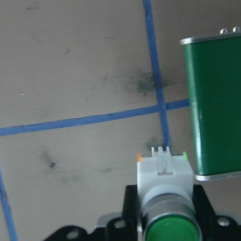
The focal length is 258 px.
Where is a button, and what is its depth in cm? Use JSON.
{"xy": [165, 194], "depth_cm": 13.2}
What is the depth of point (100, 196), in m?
0.371
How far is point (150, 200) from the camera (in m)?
0.132
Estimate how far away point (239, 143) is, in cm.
29.1
